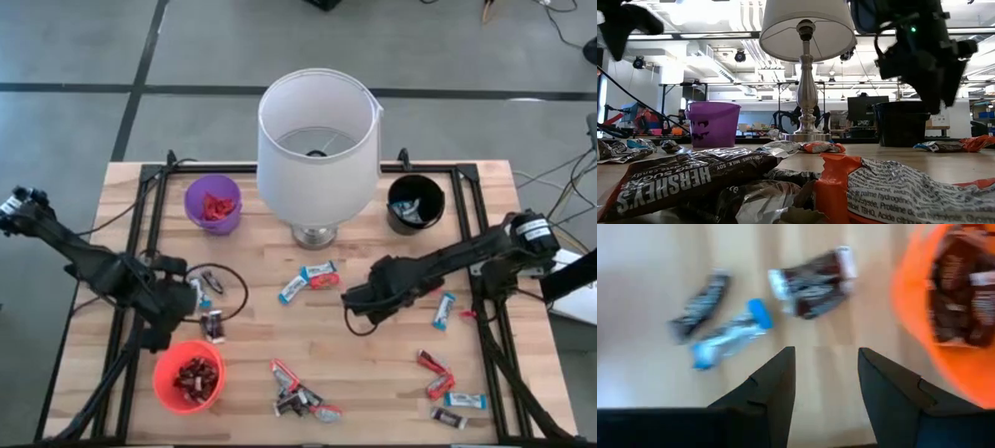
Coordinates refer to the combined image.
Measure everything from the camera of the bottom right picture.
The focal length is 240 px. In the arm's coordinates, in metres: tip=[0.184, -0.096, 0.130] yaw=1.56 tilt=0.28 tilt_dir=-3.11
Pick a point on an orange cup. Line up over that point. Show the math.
Orange cup: pixel (983, 291)
Spot straight below the gripper: (818, 325)
Gap right in the picture ≈ 0.130 m
Gap up in the picture ≈ 0.032 m
Picture right, in the arm's axes = (cos(yaw), sin(yaw)) = (cos(1.56), sin(1.56)) = (0.011, 1.000)
Picture up, in the arm's axes = (-sin(yaw), cos(yaw)) = (-1.000, 0.011)
Move = gap right * picture right + gap up * picture up = 0.130 * (0.011, 1.000) + 0.032 * (-1.000, 0.011) = (-0.031, 0.130) m
Target = tip + move = (0.184, -0.096) + (-0.031, 0.130) = (0.153, 0.034) m
Distance to move = sqrt((-0.031)^2 + 0.130^2) = 0.134 m
Already lined up (within 0.02 m)? 0.134 >= 0.02, so no
